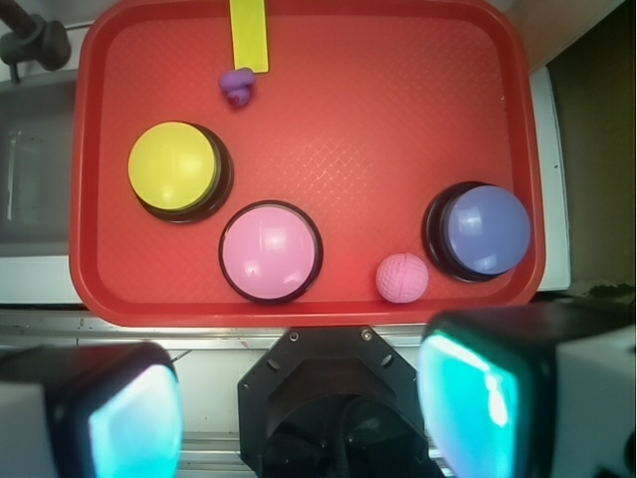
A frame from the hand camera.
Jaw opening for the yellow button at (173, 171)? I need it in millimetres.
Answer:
67
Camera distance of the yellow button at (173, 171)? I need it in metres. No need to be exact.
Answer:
0.25
